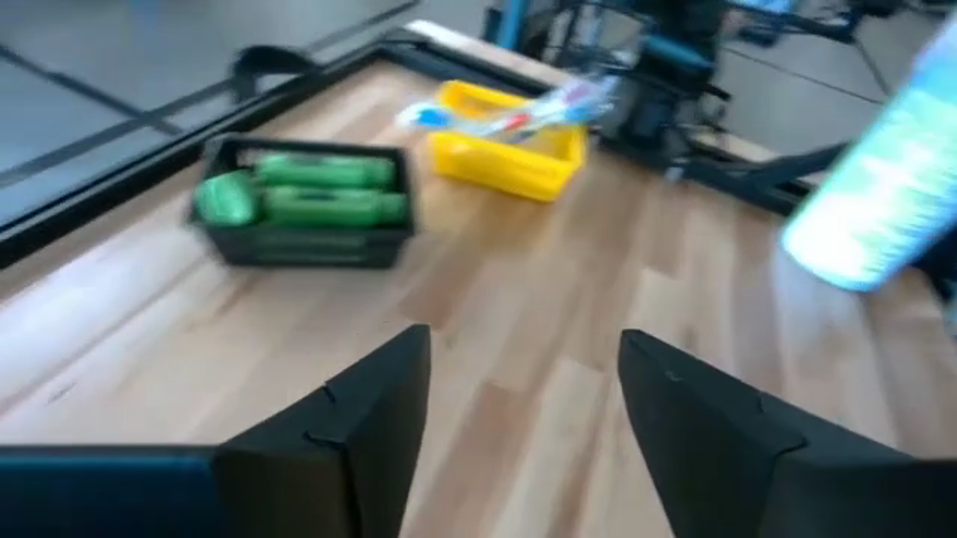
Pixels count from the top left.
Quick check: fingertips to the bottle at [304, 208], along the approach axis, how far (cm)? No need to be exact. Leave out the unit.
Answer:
25
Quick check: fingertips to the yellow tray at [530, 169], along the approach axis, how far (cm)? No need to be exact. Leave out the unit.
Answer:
38
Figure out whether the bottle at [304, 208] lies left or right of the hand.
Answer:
left
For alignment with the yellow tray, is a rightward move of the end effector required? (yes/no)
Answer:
yes
